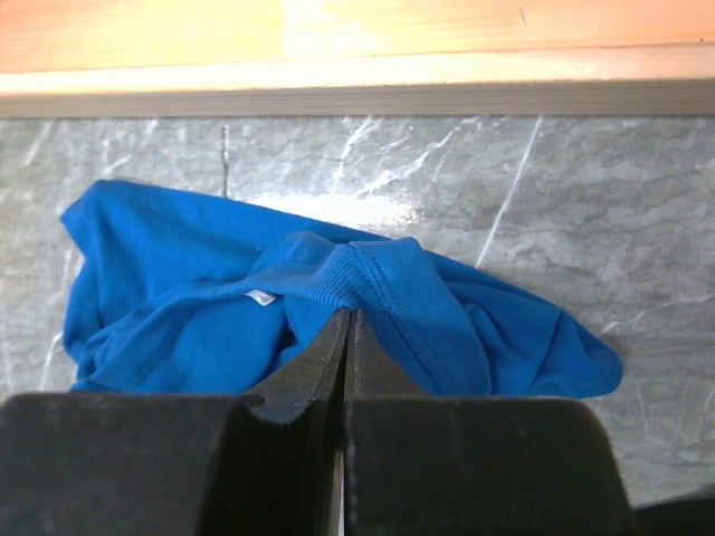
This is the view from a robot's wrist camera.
Q1. Would you say point (611, 30) sits under 360 millimeters away from the camera?
A1. yes

Q2. Please tell me the depth of point (257, 73) as seen from the camera.
A2. 246 millimeters

Q3. Camera distance of point (171, 116)?
A3. 323 millimeters

Q4. Measure the straight-line distance from point (611, 30) to point (257, 73).
A4. 197 millimeters

Q5. Camera-to-point (601, 206) range?
A5. 248 millimeters

Q6. From the camera's viewpoint, is point (588, 225) closer in than point (117, 240)?
A6. yes

Q7. What depth would a depth sensor at the camera report for point (366, 142)?
A7. 285 millimeters

